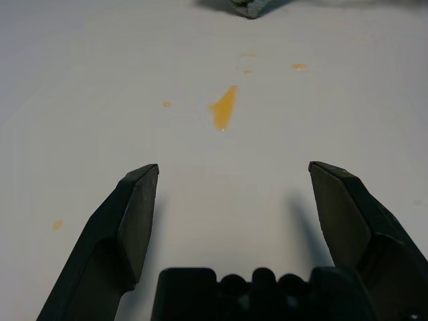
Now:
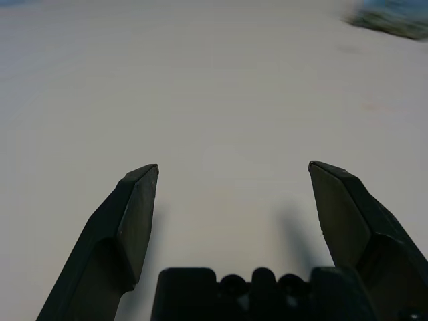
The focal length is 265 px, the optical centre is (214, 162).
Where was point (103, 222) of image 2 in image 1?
on the gripper
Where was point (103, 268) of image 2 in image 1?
on the gripper
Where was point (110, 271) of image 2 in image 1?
on the gripper
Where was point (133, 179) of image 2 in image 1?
on the gripper
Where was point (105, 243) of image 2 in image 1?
on the gripper
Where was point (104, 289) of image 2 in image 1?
on the gripper
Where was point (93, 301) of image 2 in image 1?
on the gripper
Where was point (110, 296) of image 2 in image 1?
on the gripper
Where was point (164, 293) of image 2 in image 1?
on the gripper
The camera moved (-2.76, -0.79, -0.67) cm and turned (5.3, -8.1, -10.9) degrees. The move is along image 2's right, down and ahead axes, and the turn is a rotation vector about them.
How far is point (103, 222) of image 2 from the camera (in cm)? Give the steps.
Same point in image 1: it moves with the camera, so can't triangulate
Depth ~ 8.2 cm
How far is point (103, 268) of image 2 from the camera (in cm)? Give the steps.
Same point in image 1: it moves with the camera, so can't triangulate
Depth ~ 7.8 cm
